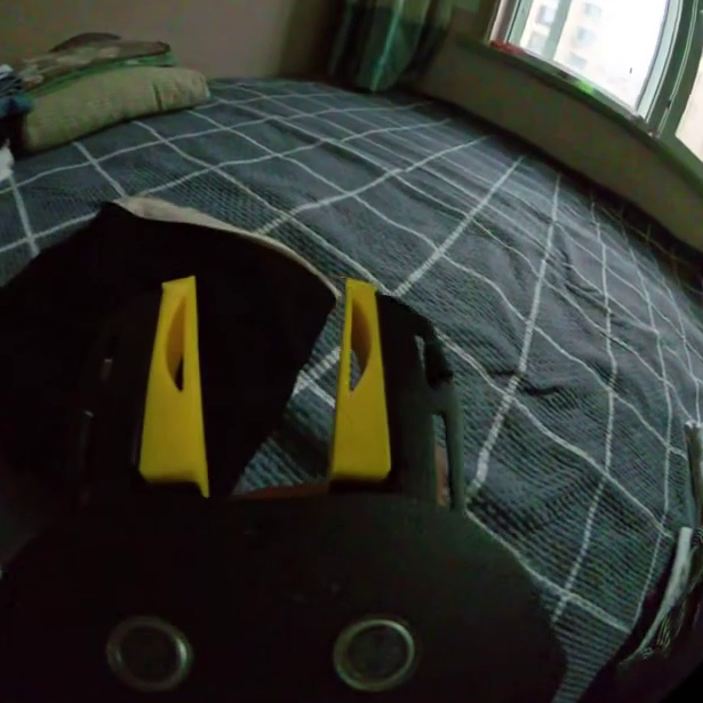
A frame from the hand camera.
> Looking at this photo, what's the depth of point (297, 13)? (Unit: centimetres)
105.5 centimetres
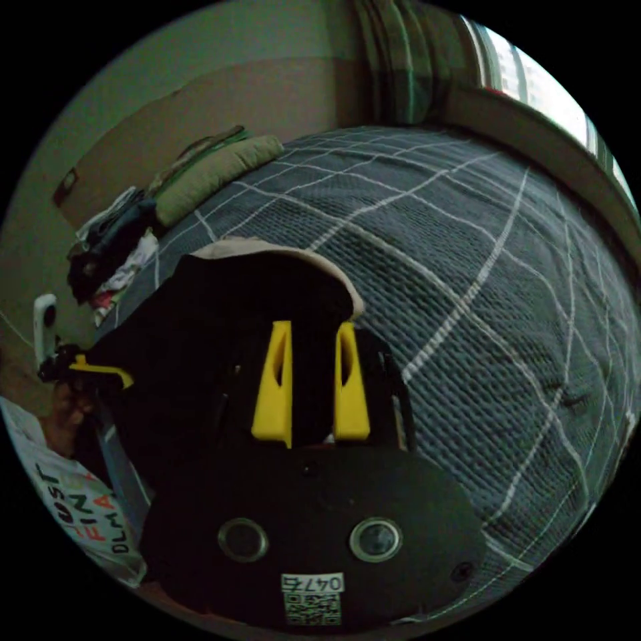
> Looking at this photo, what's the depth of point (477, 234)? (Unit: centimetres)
24.7 centimetres
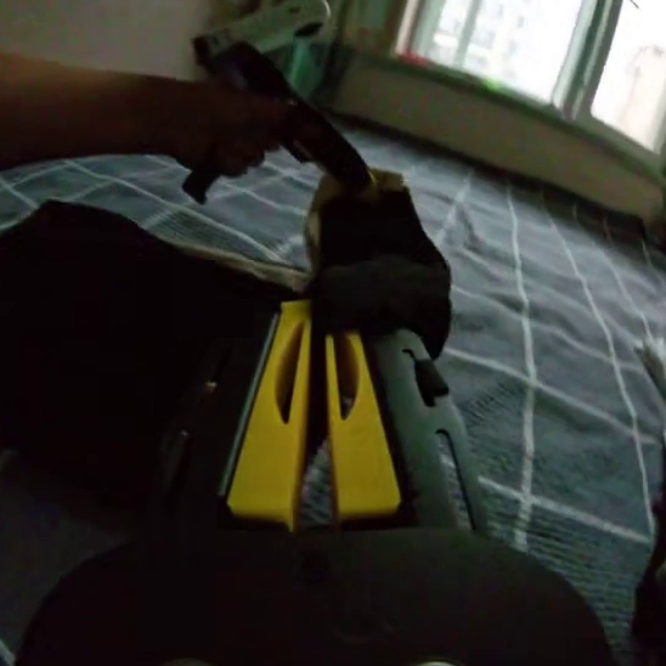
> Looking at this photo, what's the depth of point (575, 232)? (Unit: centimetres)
117.2 centimetres
